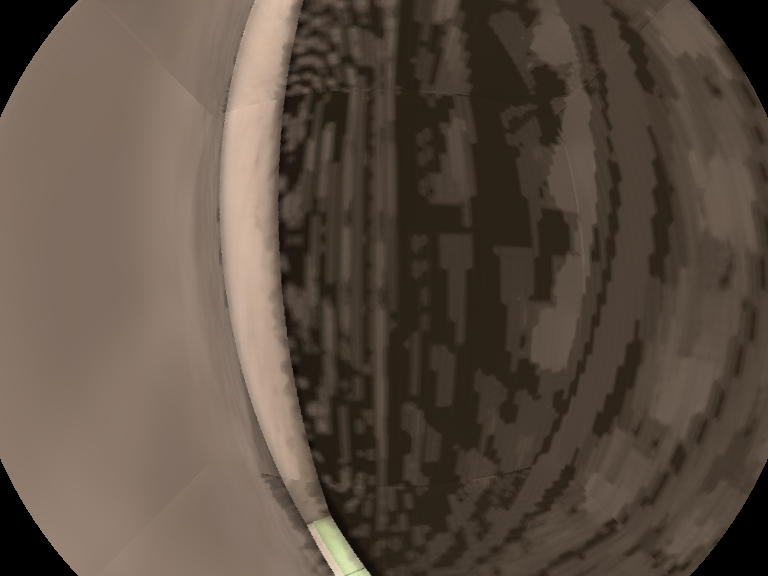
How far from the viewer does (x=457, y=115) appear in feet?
0.249

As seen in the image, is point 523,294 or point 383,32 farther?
point 383,32

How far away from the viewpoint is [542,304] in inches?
2.49

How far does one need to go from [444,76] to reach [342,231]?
0.391 ft

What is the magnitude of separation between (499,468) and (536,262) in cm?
8.3

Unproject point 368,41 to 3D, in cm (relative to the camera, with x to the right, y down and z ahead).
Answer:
(-1.0, -16.4, 11.1)

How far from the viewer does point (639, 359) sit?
0.038 metres

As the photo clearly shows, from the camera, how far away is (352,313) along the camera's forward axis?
6.85 inches

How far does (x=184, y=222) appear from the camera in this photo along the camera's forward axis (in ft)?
0.317

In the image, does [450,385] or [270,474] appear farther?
[270,474]

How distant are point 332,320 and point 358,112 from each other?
0.162 metres

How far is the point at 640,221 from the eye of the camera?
0.036 metres

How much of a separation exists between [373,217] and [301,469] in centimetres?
69.4

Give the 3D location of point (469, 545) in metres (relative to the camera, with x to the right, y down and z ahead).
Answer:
(0.052, 0.157, 0.090)

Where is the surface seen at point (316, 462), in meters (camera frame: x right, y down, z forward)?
(-0.165, 0.426, 0.501)

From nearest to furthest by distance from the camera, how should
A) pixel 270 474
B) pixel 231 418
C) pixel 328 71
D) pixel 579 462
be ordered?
pixel 579 462 → pixel 231 418 → pixel 328 71 → pixel 270 474

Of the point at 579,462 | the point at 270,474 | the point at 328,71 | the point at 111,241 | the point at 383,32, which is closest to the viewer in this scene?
the point at 111,241

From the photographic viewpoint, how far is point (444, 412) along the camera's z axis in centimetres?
10.5

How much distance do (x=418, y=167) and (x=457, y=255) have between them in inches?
1.67

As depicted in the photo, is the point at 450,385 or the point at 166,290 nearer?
the point at 166,290

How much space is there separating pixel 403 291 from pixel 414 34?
134 mm

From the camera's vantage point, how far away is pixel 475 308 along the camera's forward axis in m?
0.085

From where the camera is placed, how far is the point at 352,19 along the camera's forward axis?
0.122 metres
